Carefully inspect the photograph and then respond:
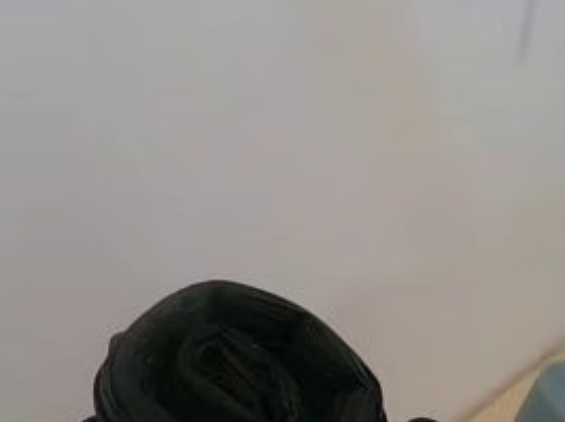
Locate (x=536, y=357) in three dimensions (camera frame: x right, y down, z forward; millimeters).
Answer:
(200, 117, 674)

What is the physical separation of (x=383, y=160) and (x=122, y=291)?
185 millimetres

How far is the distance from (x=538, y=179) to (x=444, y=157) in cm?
13.9

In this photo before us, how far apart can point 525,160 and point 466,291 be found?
103 millimetres

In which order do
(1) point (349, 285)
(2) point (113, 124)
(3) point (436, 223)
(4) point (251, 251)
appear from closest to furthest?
1. (2) point (113, 124)
2. (4) point (251, 251)
3. (1) point (349, 285)
4. (3) point (436, 223)

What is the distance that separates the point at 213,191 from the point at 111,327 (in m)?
0.07

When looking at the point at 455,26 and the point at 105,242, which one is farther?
the point at 455,26

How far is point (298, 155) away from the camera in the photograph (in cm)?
39.8

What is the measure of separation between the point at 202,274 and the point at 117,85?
0.09 meters

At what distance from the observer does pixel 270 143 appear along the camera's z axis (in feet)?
1.25

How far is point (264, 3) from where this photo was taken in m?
0.36

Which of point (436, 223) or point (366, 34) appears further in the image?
point (436, 223)

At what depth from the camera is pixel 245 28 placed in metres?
0.36

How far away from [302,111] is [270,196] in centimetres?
4.3

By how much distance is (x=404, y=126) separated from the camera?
46.7 cm

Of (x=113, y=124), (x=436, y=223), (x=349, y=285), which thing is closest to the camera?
(x=113, y=124)

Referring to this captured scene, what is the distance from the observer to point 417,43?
461mm

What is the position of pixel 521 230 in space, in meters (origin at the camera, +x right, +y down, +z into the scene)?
(0.167, 0.015, 0.610)

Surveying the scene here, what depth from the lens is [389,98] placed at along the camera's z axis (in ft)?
1.48

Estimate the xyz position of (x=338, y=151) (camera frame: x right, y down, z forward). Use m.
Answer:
(0.027, -0.029, 0.423)

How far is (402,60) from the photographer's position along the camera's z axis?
0.45 m

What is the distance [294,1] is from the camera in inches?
14.90

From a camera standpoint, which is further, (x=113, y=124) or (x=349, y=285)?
(x=349, y=285)
